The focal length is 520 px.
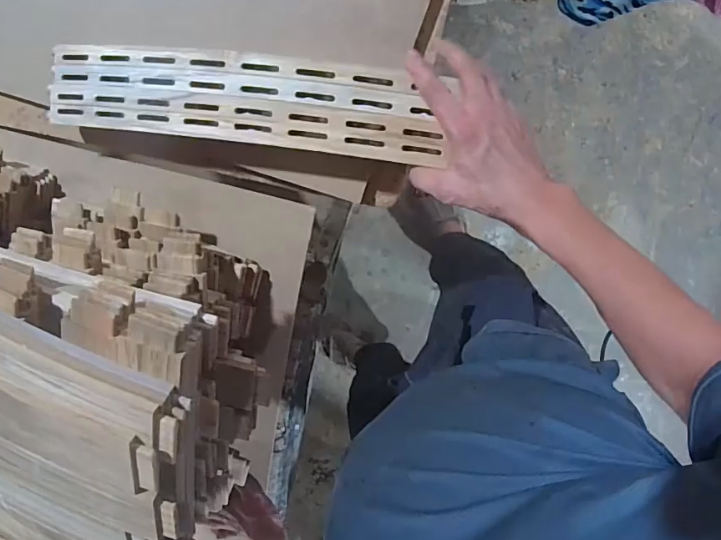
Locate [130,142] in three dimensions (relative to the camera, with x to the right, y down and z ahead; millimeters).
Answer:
(-251, -132, 503)

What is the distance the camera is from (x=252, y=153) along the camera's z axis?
0.480 metres

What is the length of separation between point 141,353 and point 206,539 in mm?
569

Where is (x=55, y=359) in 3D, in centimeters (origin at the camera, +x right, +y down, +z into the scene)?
(-20.1, 6.1, 29.0)

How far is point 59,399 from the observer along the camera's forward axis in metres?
0.277

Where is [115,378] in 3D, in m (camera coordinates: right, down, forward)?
(-0.155, 0.070, 0.293)

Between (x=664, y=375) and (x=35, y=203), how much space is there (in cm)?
66.9

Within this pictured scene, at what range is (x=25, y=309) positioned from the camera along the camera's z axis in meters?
0.323

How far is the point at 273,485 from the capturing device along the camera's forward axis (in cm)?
66.8

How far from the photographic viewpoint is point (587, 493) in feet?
0.775

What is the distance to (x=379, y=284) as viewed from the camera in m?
1.385

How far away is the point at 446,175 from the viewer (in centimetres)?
42.9

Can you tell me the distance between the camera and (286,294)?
55.8 cm

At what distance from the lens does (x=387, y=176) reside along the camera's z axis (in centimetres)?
49.7

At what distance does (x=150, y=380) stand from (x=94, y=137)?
1.145 ft
